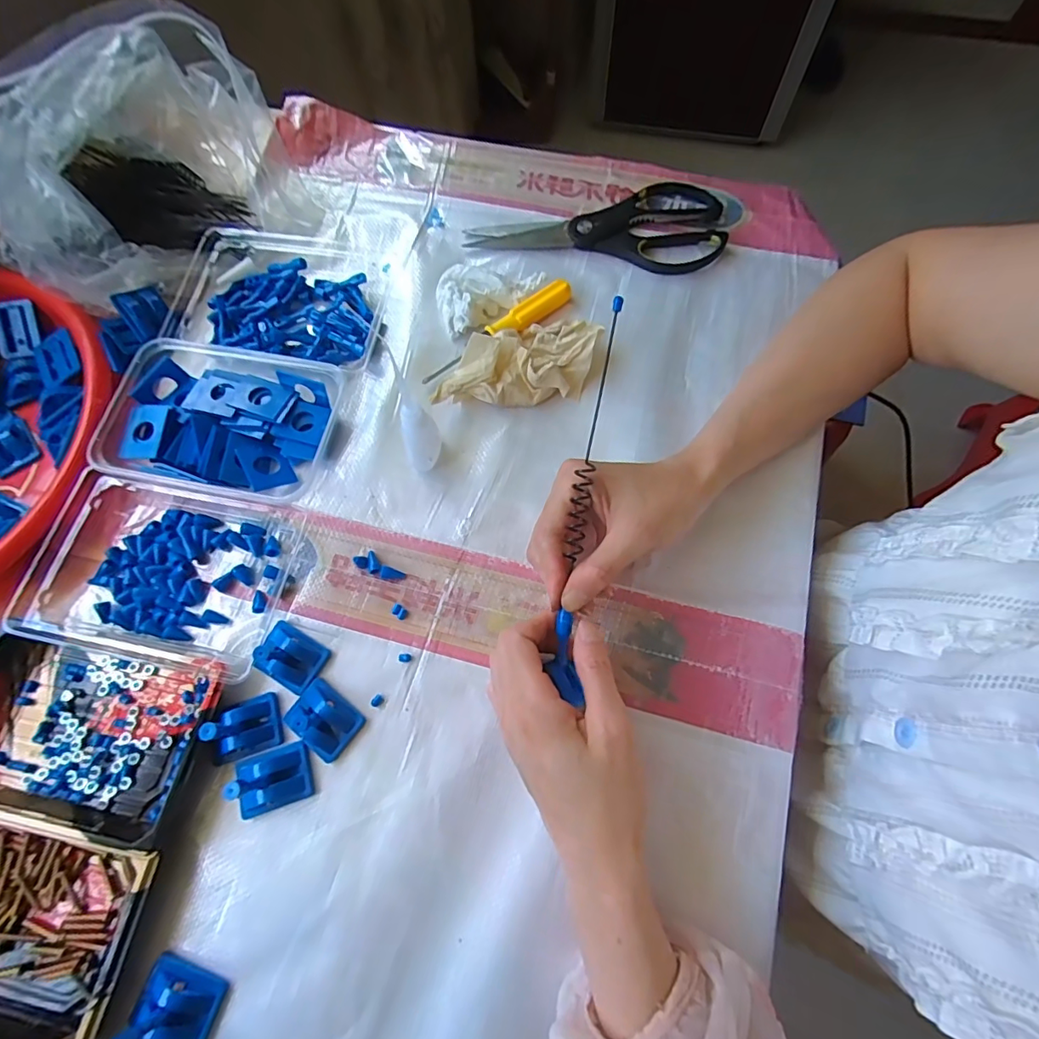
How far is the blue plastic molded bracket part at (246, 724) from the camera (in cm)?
31.2
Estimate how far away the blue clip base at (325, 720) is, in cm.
32.6
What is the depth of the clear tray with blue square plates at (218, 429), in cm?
38.3
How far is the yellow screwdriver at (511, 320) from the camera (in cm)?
41.1
